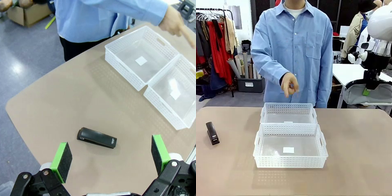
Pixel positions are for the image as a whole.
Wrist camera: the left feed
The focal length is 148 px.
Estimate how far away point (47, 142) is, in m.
0.433
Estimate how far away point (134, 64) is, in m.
0.610
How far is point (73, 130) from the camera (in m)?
0.461
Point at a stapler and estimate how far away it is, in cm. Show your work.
Position in the image: (96, 138)
Opposite edges: (78, 132), (116, 143)
Size in pixels = √((116 - 78)² + (143 - 132)²) = 40 px
Actual size ≈ 11.7 cm
Depth = focal length × actual size / size in pixels = 148 × 11.7 / 40 = 43.3 cm
